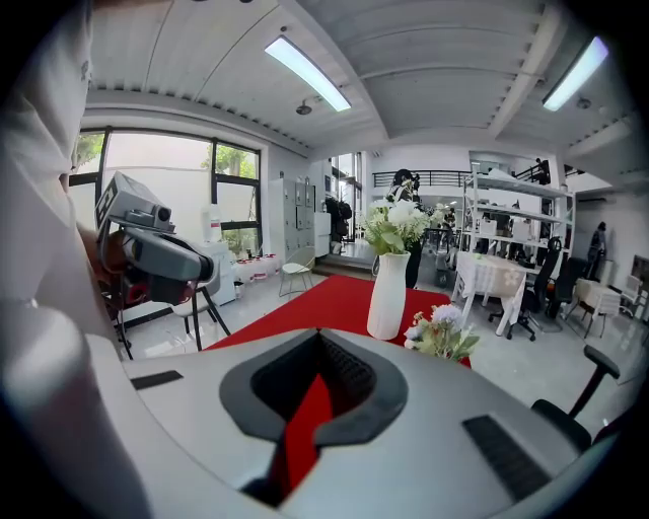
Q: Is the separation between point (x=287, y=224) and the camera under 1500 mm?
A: no
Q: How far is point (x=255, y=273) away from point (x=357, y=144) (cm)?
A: roughly 317.5 cm
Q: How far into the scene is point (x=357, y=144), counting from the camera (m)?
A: roughly 2.688 m
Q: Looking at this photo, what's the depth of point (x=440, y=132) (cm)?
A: roughly 185.5 cm
